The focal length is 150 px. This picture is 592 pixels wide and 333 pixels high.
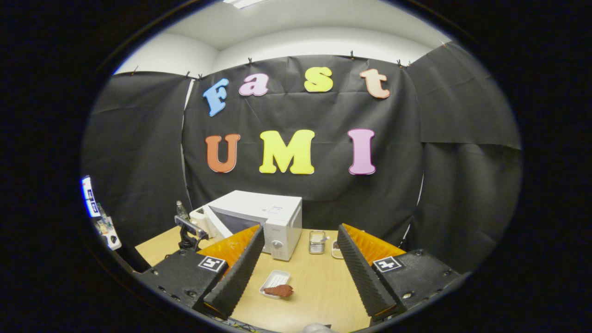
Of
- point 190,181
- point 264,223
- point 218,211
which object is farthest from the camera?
point 190,181

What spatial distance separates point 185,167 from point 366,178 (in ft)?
4.790

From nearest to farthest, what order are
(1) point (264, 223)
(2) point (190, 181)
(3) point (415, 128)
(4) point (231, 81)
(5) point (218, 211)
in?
(1) point (264, 223), (5) point (218, 211), (3) point (415, 128), (4) point (231, 81), (2) point (190, 181)

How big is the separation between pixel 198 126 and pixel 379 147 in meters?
1.368

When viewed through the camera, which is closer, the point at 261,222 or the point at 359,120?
the point at 261,222

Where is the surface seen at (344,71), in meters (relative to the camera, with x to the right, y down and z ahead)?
(0.319, -0.768, 0.761)

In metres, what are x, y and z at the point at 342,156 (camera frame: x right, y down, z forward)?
(0.261, -0.093, 0.832)

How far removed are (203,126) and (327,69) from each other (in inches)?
42.32

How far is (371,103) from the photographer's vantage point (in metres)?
0.754

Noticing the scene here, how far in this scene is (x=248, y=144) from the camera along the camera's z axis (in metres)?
0.929

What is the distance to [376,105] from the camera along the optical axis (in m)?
0.747

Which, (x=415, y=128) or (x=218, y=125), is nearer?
(x=415, y=128)

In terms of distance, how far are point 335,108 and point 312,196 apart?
64.0cm

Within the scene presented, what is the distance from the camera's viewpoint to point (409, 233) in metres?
0.738

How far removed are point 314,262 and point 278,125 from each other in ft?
2.923

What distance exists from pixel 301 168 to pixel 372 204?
521 millimetres

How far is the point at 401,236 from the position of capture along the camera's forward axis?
0.780m

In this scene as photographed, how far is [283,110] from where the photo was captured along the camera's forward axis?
2.892ft

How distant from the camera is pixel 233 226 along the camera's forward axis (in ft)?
1.936

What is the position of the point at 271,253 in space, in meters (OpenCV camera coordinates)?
(-0.107, 0.389, 0.510)

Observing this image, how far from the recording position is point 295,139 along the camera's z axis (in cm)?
90.1

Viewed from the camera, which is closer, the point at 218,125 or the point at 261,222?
the point at 261,222

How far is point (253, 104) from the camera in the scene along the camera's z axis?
2.985 feet
